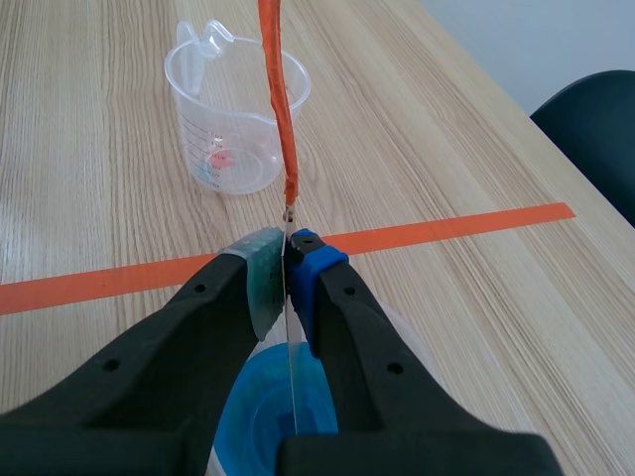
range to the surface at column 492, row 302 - 0.295m
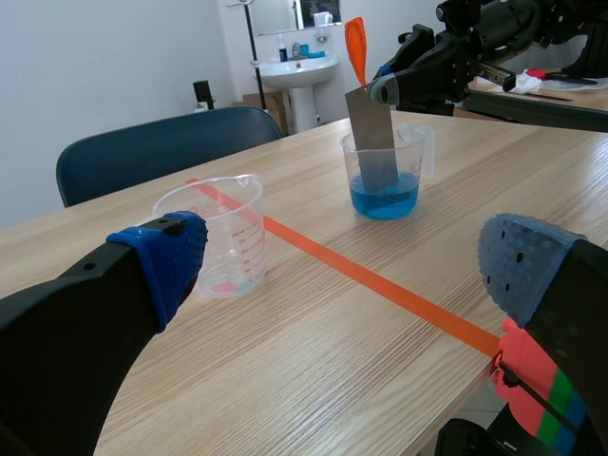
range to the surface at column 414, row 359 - 0.251m
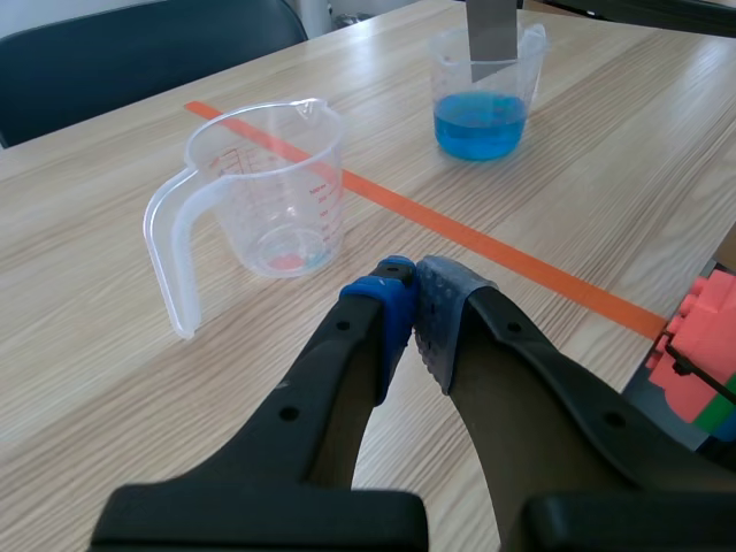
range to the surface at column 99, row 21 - 0.572m
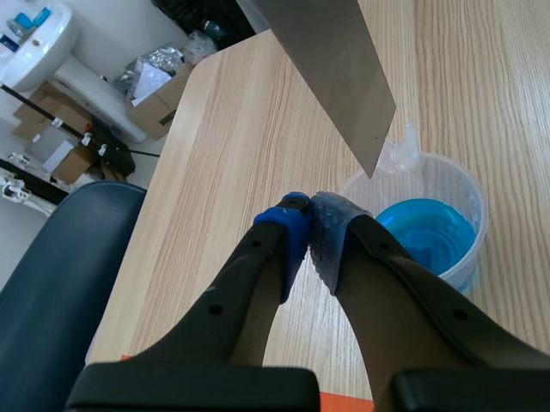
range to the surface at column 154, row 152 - 2.064m
